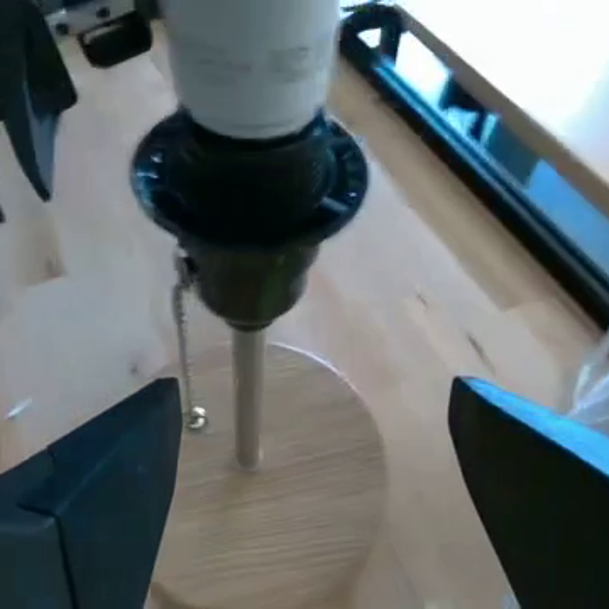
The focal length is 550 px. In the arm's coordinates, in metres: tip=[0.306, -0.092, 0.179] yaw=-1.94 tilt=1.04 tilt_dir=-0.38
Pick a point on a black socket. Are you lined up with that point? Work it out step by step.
Black socket: pixel (251, 170)
Where the gripper would land, going straight down: (277, 597)
Offset right in the picture ≈ -0.015 m
Offset up in the picture ≈ 0.039 m
Picture right, in the arm's axes = (cos(yaw), sin(yaw)) = (cos(-1.94), sin(-1.94)) = (-0.361, -0.933)
Picture up, in the arm's axes = (-sin(yaw), cos(yaw)) = (0.933, -0.361)
Move = offset right × picture right + offset up × picture up = -0.015 × (-0.361, -0.933) + 0.039 × (0.933, -0.361) = (0.042, 0.000) m
Goal = tip + move = (0.306, -0.092) + (0.042, 0.000) = (0.348, -0.092) m
Length of the move = √(0.042² + 0.000²) = 0.042 m
Lined up (within 0.02 m)? 0.042 ≥ 0.02, so no
